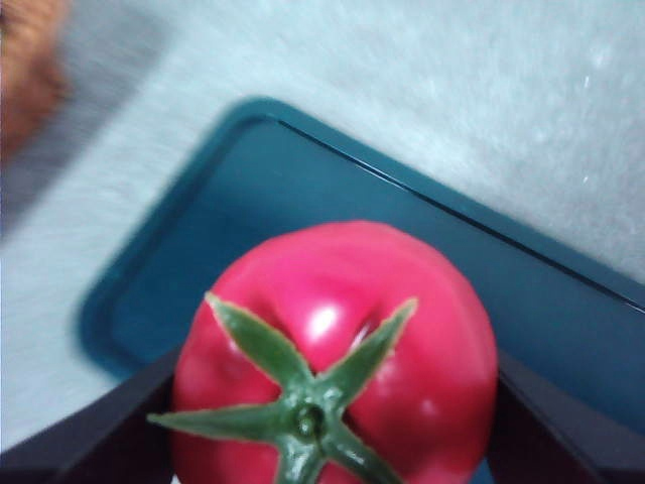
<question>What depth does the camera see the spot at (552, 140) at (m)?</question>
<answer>Its depth is about 0.243 metres.</answer>
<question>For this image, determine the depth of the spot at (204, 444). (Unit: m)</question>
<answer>Somewhere near 0.090 metres.</answer>
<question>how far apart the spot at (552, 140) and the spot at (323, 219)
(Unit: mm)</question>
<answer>Around 129 millimetres.</answer>
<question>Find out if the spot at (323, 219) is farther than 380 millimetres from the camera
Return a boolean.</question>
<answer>False</answer>
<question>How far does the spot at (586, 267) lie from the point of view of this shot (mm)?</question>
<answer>Its depth is about 217 millimetres.</answer>
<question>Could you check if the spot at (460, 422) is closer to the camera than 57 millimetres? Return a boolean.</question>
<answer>False</answer>
